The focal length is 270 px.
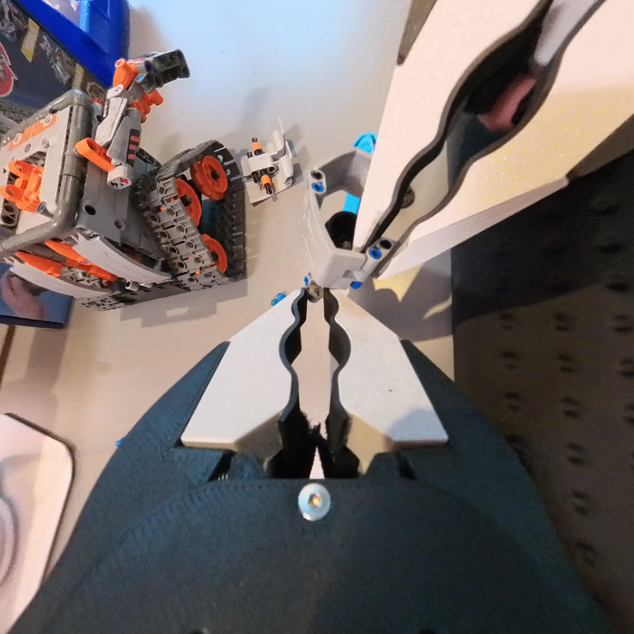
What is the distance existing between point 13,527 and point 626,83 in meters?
0.500

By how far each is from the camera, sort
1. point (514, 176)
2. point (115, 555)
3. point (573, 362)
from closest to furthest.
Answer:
point (115, 555)
point (514, 176)
point (573, 362)

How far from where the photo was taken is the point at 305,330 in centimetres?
20.8

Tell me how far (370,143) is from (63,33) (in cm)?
39.9

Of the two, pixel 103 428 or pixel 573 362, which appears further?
pixel 103 428

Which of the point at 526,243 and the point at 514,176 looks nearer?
the point at 514,176

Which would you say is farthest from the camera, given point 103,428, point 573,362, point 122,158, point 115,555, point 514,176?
point 103,428

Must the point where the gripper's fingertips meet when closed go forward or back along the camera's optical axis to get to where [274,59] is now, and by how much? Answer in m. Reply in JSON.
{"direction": "forward", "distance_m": 0.123}

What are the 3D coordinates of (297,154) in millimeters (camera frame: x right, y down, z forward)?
(-18, -149, 243)

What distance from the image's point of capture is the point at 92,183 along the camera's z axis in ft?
0.510

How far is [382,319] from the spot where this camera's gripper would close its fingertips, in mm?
63

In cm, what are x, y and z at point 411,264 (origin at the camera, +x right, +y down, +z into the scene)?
(3.8, -2.1, 10.6)

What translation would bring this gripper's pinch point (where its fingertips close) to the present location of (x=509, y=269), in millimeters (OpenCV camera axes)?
(111, -12, 2)

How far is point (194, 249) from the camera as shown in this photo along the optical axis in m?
0.194

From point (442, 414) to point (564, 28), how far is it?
0.415 feet

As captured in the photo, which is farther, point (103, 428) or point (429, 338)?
point (103, 428)

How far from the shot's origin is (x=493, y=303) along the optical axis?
154mm

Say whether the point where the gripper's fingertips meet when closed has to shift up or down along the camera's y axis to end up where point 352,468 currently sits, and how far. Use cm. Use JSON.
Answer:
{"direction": "down", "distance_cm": 11.5}

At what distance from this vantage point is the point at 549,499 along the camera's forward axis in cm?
12.9

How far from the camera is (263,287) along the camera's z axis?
0.750 ft

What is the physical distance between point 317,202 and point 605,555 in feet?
0.667

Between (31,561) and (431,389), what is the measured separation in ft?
1.322

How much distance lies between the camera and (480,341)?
153mm

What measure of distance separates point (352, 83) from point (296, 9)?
0.429 ft

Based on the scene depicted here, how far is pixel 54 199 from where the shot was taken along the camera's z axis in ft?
0.477

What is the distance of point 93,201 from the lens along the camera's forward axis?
0.508ft

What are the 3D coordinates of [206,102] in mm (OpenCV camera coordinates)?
(-124, -241, 298)
